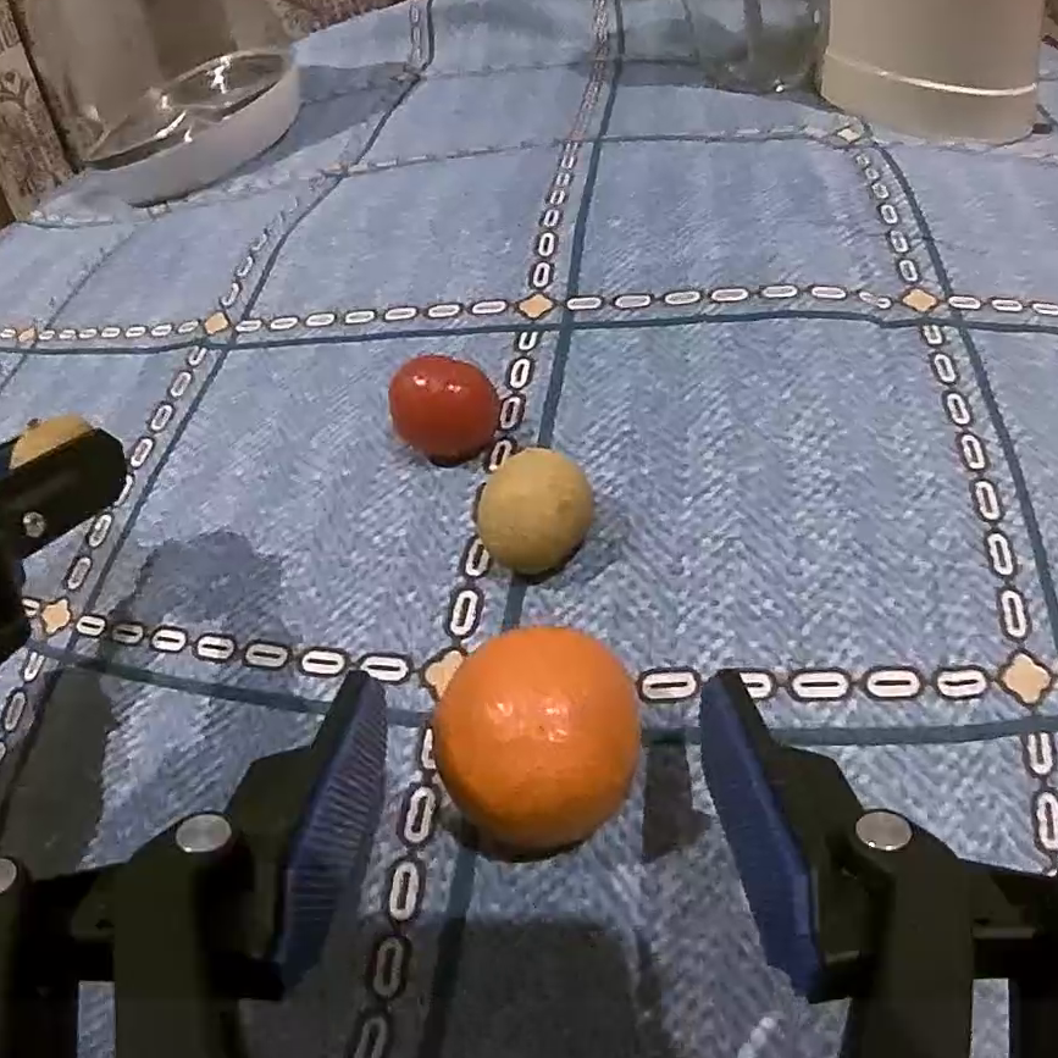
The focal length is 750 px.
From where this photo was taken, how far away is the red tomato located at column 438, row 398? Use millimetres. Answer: Maybe 190 mm.
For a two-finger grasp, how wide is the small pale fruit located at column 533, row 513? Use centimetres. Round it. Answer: I'd say 3 cm.
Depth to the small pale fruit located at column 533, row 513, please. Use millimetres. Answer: Close to 162 mm.
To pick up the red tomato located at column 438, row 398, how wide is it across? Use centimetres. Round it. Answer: It measures about 3 cm.
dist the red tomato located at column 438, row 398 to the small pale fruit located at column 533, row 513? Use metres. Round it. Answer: Approximately 0.05 m.
